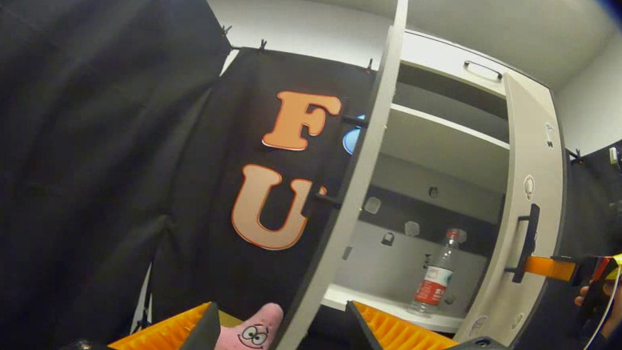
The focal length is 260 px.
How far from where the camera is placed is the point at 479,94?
1.726 ft

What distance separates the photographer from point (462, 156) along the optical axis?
579 millimetres

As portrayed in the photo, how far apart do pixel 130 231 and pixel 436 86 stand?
1004 mm

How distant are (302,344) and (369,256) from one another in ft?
1.070

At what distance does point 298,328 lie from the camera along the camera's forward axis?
17.5 centimetres

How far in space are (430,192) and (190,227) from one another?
81.2 cm

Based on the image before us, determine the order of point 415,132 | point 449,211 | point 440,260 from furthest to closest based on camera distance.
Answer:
1. point 449,211
2. point 415,132
3. point 440,260

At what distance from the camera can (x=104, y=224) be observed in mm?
515

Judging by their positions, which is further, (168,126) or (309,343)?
(168,126)

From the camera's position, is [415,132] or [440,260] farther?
[415,132]

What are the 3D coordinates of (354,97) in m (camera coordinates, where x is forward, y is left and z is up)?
(0.961, -0.176, 0.347)

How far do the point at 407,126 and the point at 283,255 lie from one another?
1.987 feet

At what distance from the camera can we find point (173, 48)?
0.652m

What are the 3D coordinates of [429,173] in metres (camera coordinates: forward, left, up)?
(0.705, -0.354, 0.007)

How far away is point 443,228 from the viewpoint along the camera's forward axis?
658 mm

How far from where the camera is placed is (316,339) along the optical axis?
1.848ft

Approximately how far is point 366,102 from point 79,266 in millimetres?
1141

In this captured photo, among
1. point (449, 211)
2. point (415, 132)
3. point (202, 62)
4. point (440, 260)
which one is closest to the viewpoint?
point (440, 260)

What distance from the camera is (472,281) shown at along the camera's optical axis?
600 mm

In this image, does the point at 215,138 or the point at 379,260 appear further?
the point at 215,138

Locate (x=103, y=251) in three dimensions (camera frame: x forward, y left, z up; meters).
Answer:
(0.513, 0.576, -0.245)

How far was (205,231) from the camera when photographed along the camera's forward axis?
0.882 metres

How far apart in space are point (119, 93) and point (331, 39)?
1.243 meters
